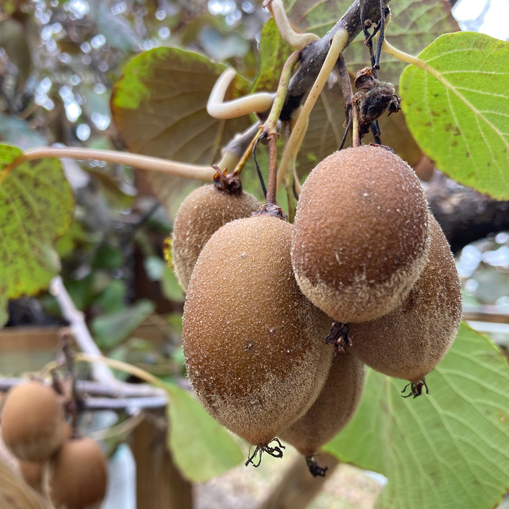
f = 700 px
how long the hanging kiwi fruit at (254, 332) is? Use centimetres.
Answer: around 6.2cm
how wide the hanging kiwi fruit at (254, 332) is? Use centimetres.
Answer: Something like 3.9cm.
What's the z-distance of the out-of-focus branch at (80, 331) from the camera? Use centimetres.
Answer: It's roughly 49.7cm from the lens.
